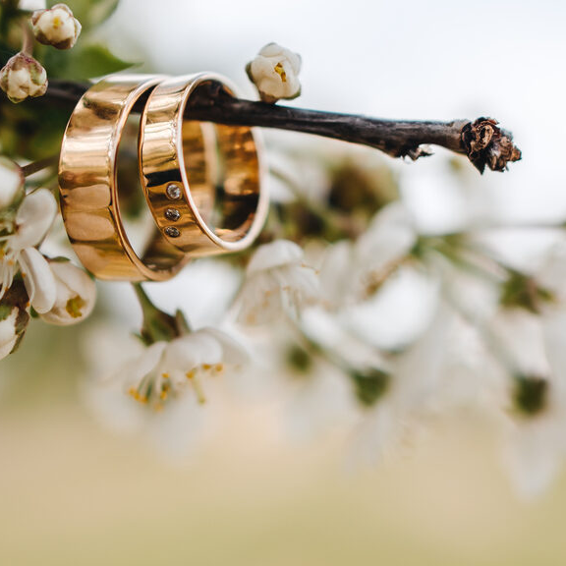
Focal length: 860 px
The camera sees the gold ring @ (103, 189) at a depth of 90 millimetres.
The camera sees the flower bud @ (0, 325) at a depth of 90 millimetres.
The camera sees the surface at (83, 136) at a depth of 91 millimetres.
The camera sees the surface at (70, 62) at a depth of 105 millimetres.
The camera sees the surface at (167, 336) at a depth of 106 millimetres.
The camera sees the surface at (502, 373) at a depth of 143 millimetres.
